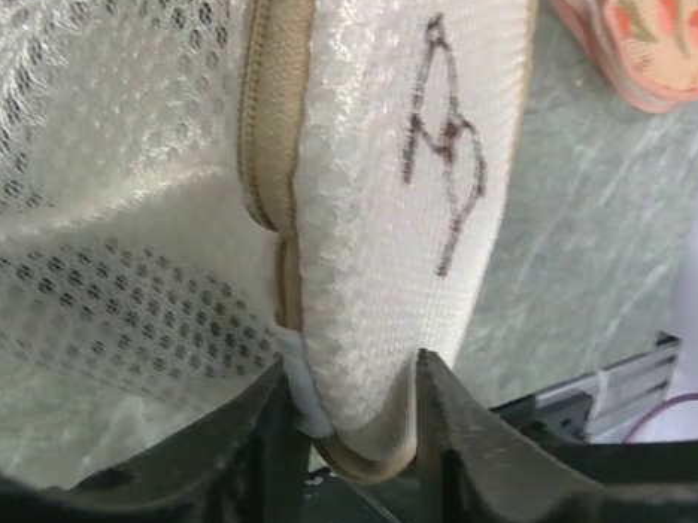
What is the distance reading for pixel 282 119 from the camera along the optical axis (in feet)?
0.310

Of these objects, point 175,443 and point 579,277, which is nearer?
point 175,443

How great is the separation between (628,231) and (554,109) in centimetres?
16.4

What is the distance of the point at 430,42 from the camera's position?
0.404 feet

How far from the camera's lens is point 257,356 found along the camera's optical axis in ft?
0.448

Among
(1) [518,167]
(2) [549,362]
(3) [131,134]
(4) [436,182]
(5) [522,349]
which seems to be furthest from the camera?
(2) [549,362]

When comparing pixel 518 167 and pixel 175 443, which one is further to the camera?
pixel 518 167

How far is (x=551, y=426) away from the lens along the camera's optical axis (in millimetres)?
466

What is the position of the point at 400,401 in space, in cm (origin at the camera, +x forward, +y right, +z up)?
(13.8, 1.1, -3.0)

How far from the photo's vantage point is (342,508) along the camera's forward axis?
340 mm

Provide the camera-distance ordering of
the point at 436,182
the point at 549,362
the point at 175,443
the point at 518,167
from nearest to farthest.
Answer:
1. the point at 175,443
2. the point at 436,182
3. the point at 518,167
4. the point at 549,362

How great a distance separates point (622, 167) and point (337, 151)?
0.398 metres

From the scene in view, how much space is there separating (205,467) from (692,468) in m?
0.143

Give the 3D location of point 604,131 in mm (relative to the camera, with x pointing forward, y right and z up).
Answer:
(409, 166, 84)

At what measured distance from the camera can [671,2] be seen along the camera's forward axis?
13.89 inches

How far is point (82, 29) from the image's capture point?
11.2 cm

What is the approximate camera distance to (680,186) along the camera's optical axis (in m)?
0.524

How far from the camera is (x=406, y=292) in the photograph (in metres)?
0.132

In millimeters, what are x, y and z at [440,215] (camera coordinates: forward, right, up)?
(144, 21, 10)

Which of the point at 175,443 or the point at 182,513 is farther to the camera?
the point at 175,443

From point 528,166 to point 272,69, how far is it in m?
0.295

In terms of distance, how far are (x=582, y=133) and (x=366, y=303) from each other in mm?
322
